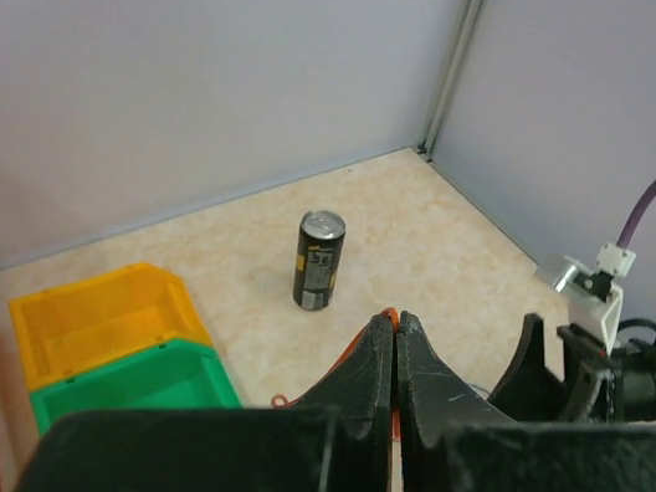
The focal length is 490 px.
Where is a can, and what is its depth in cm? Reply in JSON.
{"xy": [322, 229], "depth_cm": 59.5}
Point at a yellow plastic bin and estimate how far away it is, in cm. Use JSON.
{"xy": [73, 328], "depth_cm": 58.5}
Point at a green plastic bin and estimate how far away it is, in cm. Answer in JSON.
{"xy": [179, 374], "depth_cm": 56.7}
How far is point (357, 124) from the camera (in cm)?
88.6
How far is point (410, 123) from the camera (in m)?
0.982
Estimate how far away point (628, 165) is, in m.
0.742
